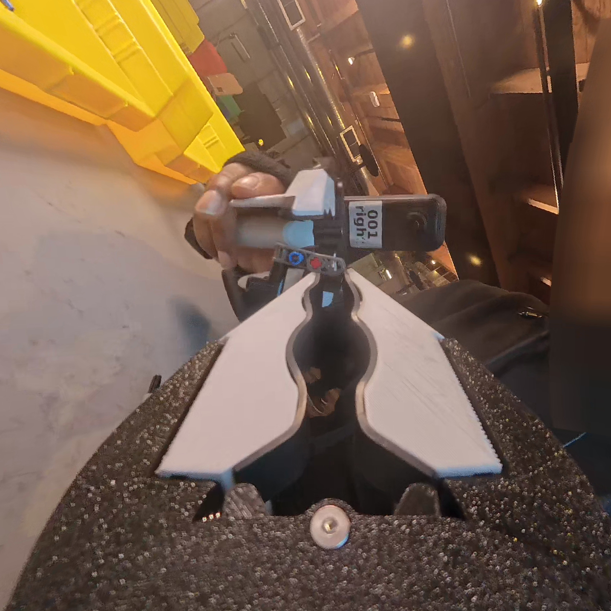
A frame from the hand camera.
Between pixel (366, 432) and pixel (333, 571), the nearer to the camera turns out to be pixel (333, 571).
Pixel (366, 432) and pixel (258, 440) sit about 2 cm from each other.
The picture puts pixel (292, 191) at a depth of 17 cm.
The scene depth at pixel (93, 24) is 34 cm.
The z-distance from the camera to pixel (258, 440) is 7 cm.
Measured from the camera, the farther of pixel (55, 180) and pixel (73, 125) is pixel (73, 125).
